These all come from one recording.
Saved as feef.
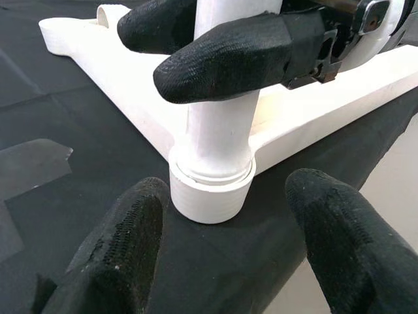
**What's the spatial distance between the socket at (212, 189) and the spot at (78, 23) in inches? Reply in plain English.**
The distance is about 12.6 inches.

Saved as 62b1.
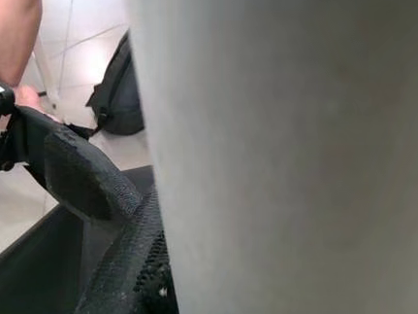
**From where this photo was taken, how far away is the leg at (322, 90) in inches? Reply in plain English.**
Roughly 1.6 inches.

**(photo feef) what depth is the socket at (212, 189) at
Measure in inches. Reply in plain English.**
The socket at (212, 189) sits about 6.5 inches away.

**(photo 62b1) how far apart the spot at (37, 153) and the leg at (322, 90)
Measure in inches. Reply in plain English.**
roughly 5.2 inches

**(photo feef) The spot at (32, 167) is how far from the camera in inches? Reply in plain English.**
Maybe 8.3 inches.

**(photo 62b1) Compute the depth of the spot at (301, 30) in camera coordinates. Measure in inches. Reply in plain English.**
It's about 1.5 inches away.

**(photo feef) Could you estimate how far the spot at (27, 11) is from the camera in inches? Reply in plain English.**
Roughly 20.2 inches.

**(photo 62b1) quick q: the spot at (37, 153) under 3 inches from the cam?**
no

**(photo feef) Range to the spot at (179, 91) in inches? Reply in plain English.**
3.4 inches or so.

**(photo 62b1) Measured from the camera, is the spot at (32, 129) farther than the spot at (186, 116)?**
yes

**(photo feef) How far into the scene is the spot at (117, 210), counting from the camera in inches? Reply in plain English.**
That's 3.0 inches.

